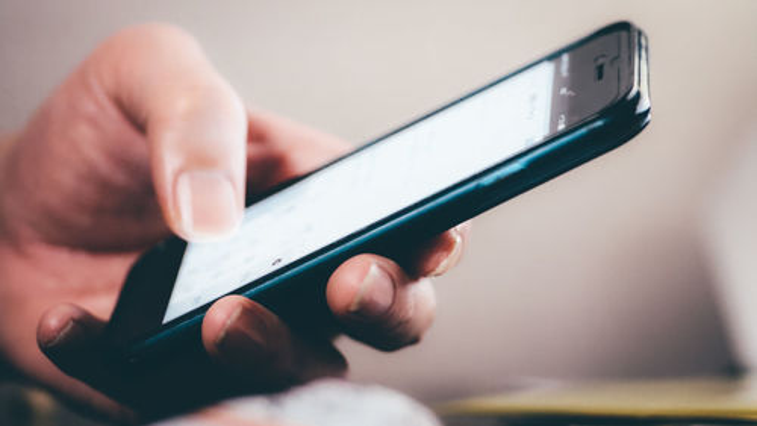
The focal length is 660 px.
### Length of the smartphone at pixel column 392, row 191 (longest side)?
Roughly 12.7 cm.

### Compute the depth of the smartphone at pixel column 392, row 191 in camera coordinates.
About 13.9 cm from the camera.

